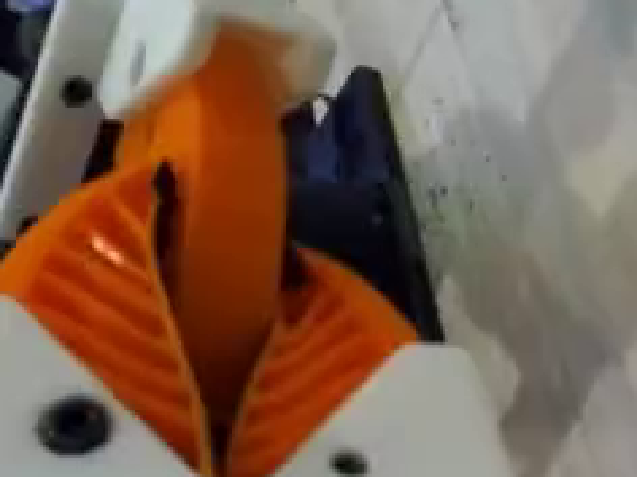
is the spot at (x=9, y=287) further away than 240 millimeters from cam -> No.
Distance between the spot at (x=109, y=230) and the spot at (x=422, y=475) please
I need it in millimetres. Number only. -> 67
Find the distance between the spot at (x=93, y=111) and the camera. I need it in millimetres. Number only. -> 260
I need the actual distance from the spot at (x=230, y=392) to the spot at (x=9, y=287), not the on-screen one. I need it in millimetres. Number only. -> 41
Estimate the camera's range to the spot at (x=457, y=464). I need it in millimetres. Number only. -> 148
What distance separates the spot at (x=614, y=238) from the camera, in millimetres? Number only. -> 331
